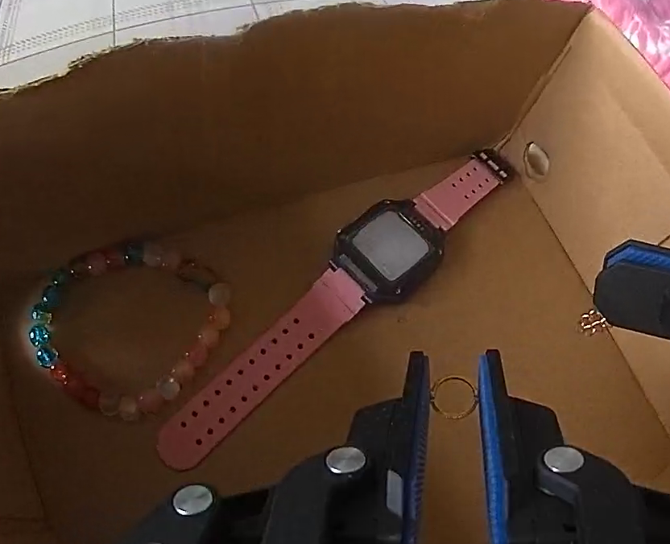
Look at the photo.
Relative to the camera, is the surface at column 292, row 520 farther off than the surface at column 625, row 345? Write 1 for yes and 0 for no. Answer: 0
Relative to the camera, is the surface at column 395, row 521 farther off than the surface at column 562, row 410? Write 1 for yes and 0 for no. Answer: 0
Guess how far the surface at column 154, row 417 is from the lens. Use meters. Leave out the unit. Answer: 0.190
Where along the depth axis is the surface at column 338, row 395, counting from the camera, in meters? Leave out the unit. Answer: 0.206
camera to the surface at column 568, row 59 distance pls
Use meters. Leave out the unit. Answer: 0.206
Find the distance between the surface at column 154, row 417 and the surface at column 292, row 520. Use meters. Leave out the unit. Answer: 0.140
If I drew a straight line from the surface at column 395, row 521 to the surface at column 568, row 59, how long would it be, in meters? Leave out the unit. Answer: 0.223
